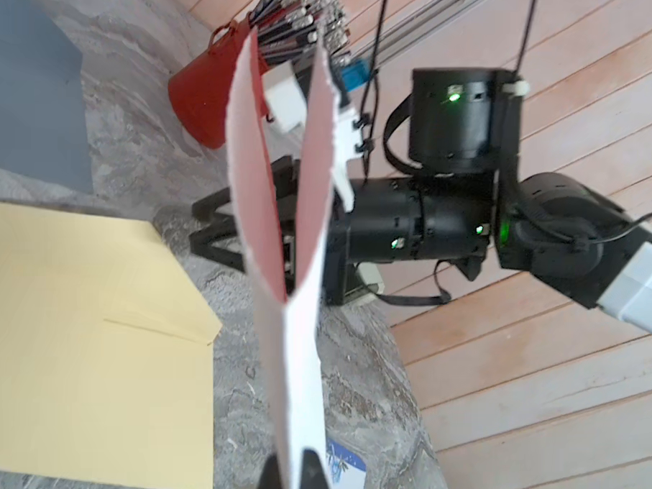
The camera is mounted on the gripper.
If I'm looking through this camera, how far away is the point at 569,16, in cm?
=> approx. 77.1 centimetres
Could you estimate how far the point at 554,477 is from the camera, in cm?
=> approx. 75.7 centimetres
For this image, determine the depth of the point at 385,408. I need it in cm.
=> approx. 65.8 centimetres
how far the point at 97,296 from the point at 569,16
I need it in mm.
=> approx. 797 millimetres
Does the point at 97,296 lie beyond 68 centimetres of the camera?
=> nope
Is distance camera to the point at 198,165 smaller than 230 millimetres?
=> nope
